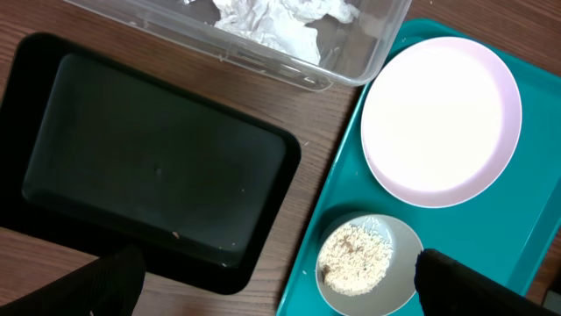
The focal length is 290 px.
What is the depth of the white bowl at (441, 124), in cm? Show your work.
True size ≈ 18.8 cm
Edges: (441, 38), (441, 206)
Size in pixels = 206 - 38 = 168 px
Distance = focal length * true size / size in pixels = 290 * 18.8 / 168 = 32.5 cm
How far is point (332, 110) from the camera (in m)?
0.320
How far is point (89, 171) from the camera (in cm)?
30.2
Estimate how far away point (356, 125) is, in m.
0.321
